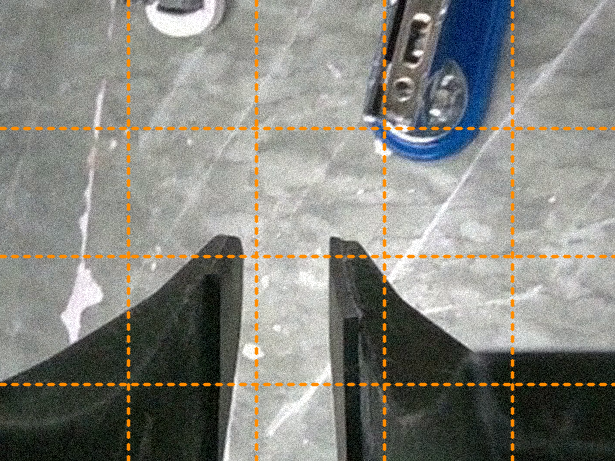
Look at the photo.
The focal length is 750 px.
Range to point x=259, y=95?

Around 10.3 inches.

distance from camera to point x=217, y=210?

I'd say 11.0 inches.

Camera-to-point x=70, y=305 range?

Around 12.7 inches.

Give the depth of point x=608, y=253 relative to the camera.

8.8 inches from the camera.

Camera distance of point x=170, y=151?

I'd say 11.1 inches.

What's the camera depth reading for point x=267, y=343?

Roughly 11.2 inches from the viewpoint.

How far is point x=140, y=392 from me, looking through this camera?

About 3.1 inches from the camera.

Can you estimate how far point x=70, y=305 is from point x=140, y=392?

Roughly 10.2 inches in a straight line.

